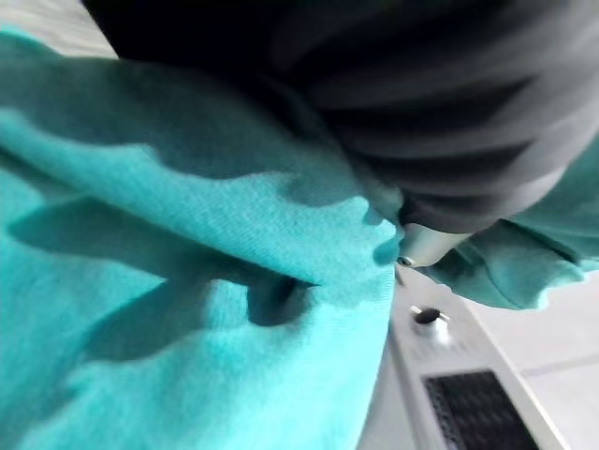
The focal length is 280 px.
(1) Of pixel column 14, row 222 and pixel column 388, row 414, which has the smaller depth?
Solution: pixel column 14, row 222
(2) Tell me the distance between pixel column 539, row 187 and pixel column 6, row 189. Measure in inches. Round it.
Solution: 5 in
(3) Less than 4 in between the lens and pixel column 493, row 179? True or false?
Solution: true
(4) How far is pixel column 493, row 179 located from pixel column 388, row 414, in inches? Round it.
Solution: 13 in
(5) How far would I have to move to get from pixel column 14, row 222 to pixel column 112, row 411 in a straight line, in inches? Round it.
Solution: 2 in
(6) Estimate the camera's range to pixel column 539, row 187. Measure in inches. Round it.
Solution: 3 in
